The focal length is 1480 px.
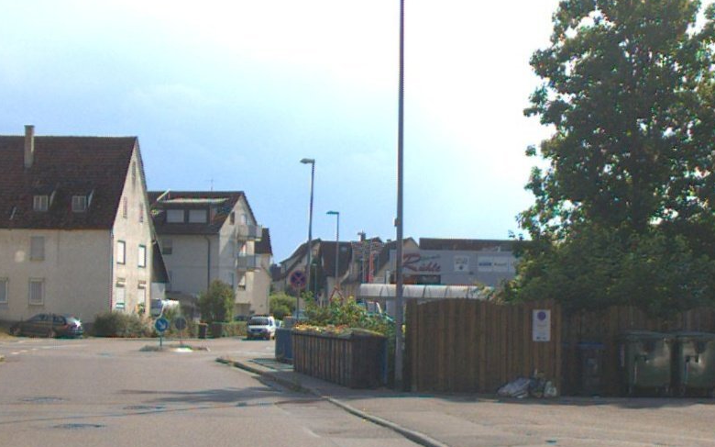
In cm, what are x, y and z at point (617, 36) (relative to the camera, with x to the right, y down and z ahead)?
(730, -501, 4178)

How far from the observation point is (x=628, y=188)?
130ft

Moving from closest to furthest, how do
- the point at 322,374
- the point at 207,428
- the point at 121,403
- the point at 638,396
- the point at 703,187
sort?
the point at 207,428 < the point at 121,403 < the point at 638,396 < the point at 322,374 < the point at 703,187

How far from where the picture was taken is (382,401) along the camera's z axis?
25.9 metres

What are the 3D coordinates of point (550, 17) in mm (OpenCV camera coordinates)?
(5711, -5773, 44105)

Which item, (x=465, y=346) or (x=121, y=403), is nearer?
(x=121, y=403)

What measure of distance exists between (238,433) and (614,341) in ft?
46.1

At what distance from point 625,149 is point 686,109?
4.83 m

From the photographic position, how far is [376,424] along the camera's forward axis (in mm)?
21684

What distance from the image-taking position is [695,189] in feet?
146

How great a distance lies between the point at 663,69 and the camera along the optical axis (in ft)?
138

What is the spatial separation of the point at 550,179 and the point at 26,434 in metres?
26.2

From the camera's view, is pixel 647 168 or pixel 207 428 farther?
pixel 647 168

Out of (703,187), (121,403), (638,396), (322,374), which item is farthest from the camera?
(703,187)

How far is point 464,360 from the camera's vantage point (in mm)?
29525

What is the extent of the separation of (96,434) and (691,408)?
1148 cm

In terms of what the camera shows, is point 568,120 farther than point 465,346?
Yes

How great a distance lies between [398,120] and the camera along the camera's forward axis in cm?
2933

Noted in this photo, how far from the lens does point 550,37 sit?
44.3 meters

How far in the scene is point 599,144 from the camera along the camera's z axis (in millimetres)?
40681

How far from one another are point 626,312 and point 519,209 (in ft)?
41.9

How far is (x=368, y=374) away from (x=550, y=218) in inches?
642

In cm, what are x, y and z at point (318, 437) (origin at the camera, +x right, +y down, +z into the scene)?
(-51, 264, 1909)
